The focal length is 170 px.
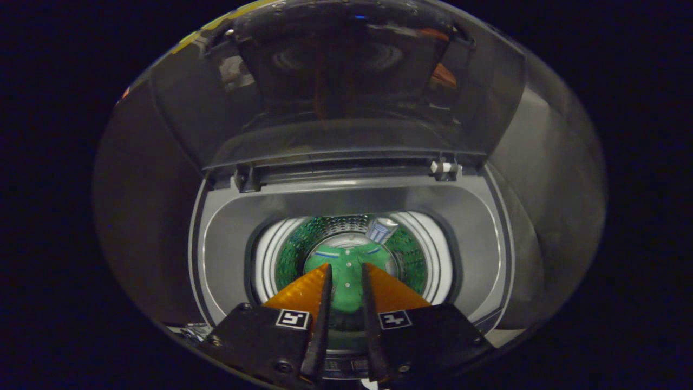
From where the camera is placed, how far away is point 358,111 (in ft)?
0.401

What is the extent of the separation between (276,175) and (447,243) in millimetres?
240

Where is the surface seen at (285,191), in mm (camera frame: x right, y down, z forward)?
(-67, -7, 167)

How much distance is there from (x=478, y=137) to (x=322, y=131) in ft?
0.543

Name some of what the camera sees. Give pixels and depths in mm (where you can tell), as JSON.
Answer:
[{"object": "top-loading washing machine", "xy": [227, 238], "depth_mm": 163}, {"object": "small white-and-blue fitting", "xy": [380, 228]}, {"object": "white catch", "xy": [445, 168], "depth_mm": 170}, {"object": "green buttoned garment", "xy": [346, 287]}, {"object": "drum", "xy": [292, 254]}, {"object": "white ring", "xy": [266, 254]}]

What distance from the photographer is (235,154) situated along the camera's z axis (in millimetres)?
145

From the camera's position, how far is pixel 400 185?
0.170 m

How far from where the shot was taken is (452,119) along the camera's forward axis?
0.127 metres

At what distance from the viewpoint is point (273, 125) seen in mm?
126

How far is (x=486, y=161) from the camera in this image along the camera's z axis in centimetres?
16.9

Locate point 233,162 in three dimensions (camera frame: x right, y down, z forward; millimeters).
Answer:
(-129, -44, 154)

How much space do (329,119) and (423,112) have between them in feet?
0.262

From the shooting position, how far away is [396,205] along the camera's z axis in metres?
0.201

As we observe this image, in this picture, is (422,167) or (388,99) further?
(422,167)

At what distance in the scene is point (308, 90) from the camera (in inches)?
4.02

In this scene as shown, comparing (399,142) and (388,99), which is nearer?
(388,99)

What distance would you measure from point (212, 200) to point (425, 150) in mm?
251

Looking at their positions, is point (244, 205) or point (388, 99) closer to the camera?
point (388, 99)
